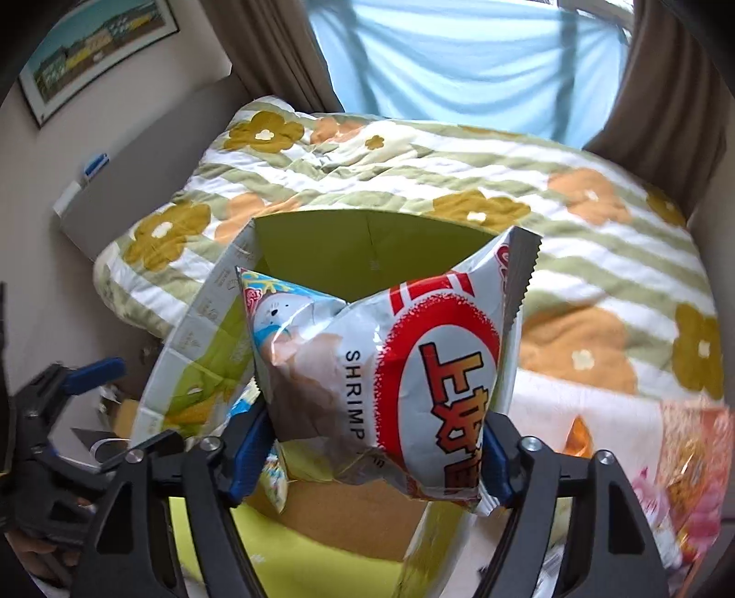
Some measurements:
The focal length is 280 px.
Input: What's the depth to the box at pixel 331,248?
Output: 0.258 m.
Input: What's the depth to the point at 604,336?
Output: 0.396 m.
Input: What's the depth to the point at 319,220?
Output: 0.239 m.
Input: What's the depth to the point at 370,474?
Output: 0.084 m.
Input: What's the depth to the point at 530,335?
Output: 0.445 m.
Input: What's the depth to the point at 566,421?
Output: 0.214 m.
